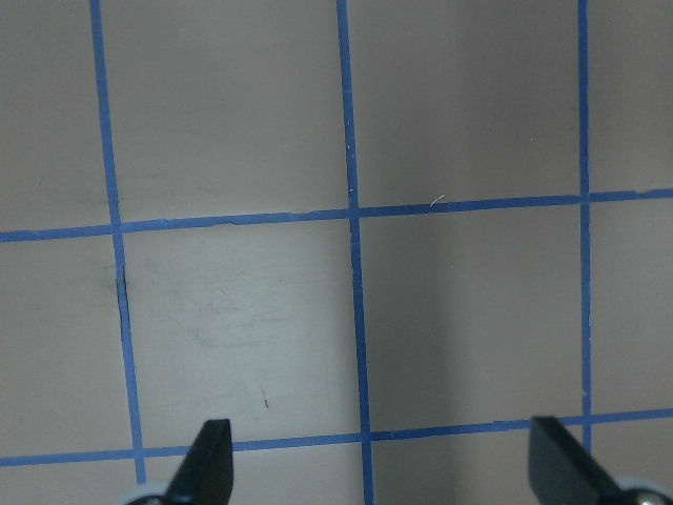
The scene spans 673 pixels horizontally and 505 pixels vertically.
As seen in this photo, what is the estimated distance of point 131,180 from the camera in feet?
1.603

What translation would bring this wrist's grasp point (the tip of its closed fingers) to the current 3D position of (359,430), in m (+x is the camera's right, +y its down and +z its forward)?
(0.007, 0.133, 0.359)

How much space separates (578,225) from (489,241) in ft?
0.314

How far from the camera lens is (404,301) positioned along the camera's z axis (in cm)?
50.9

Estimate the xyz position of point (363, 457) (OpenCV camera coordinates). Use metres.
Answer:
(0.024, 0.221, 0.522)

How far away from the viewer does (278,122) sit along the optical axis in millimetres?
489

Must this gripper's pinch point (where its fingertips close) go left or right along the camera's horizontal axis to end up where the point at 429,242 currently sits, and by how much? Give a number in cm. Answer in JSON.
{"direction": "right", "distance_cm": 8.0}

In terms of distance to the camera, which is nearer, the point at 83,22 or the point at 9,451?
the point at 83,22

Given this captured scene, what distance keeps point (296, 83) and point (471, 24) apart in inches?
7.31

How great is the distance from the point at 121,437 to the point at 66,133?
0.317 metres

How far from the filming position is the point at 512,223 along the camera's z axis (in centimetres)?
50.6

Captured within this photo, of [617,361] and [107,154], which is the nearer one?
[107,154]

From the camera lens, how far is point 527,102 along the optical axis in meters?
0.496

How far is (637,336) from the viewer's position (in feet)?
1.710

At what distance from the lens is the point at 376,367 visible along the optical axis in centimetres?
51.4

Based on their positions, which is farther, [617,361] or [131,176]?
[617,361]

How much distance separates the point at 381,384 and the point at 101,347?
0.293 m

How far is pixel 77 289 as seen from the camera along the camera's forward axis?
19.53 inches

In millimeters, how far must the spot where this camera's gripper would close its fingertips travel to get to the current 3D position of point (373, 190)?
360

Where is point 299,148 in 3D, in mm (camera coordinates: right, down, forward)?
(-42, -104, 492)

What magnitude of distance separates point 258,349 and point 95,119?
0.283m

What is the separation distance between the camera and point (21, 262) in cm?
49.2

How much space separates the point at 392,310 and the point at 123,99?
34.5cm

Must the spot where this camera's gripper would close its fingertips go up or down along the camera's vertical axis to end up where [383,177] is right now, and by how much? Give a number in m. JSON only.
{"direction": "up", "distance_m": 0.134}

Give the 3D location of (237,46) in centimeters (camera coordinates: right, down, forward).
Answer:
(-10.3, -20.2, 48.1)
